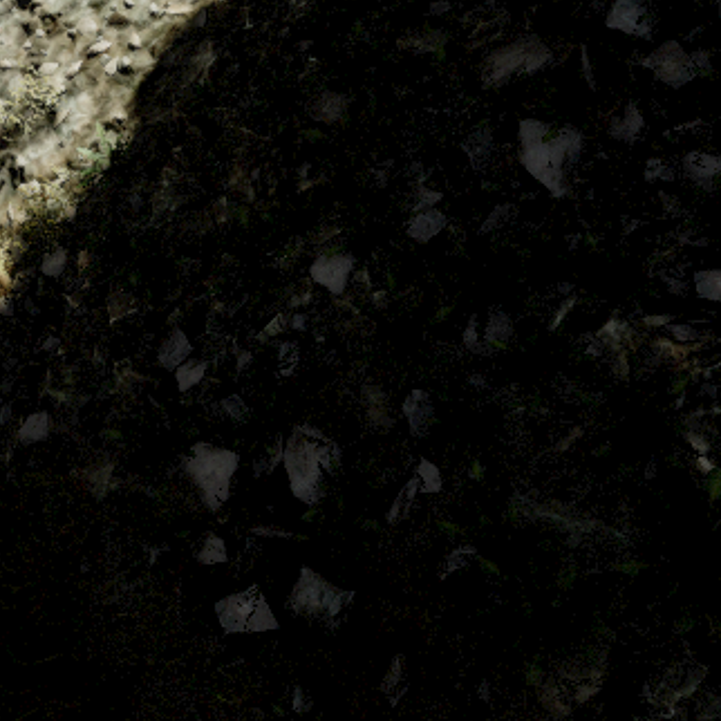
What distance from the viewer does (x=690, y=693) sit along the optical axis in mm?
2084

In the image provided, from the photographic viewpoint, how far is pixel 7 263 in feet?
9.48

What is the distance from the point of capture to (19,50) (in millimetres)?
3307

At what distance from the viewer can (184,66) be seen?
2981 millimetres

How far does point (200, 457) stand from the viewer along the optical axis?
2502mm

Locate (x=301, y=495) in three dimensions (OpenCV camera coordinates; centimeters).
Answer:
(-21, 42, 239)

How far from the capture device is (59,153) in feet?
10.1

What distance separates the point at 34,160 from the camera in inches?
122

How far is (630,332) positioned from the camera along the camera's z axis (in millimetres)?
2290

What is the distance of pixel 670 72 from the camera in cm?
237
